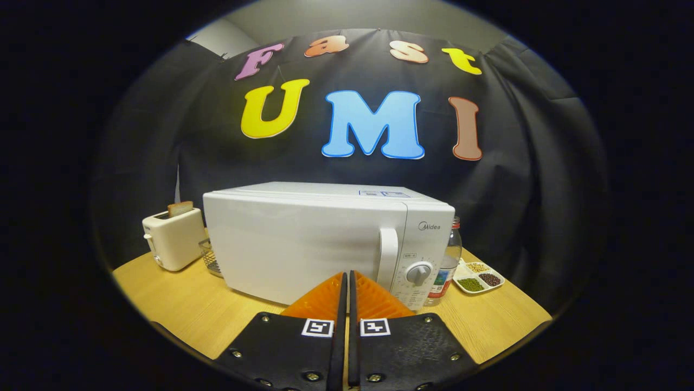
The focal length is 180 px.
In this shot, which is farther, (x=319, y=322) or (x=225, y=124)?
(x=225, y=124)

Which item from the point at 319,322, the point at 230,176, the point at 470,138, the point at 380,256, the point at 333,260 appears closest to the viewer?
the point at 319,322

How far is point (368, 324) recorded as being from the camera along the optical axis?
65 millimetres

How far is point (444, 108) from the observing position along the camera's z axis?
1.655 ft

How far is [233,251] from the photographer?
0.237 metres

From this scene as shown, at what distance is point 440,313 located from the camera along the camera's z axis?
0.255 m

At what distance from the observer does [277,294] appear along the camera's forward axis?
25.4 cm

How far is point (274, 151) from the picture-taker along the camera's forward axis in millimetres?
580

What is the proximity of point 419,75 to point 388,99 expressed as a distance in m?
0.227

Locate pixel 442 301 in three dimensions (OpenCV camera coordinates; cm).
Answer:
(19.9, 24.7, 29.3)

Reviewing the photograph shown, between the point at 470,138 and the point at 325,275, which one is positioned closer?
the point at 325,275

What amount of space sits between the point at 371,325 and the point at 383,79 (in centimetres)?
75.5

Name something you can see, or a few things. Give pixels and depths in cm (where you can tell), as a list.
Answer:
- toaster (172, 238)
- dial (419, 272): 21.9 cm
- divided dish (478, 277): 33.9 cm
- wire basket (210, 258)
- microwave (325, 238): 21.7 cm
- bottle (448, 260): 25.5 cm

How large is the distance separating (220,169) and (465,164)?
3.204 feet

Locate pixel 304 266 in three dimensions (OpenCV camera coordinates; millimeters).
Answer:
(-67, 103, 230)

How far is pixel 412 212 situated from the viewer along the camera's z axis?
20.6 centimetres

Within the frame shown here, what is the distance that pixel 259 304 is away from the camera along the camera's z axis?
0.260m

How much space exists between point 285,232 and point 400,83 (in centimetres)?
68.2
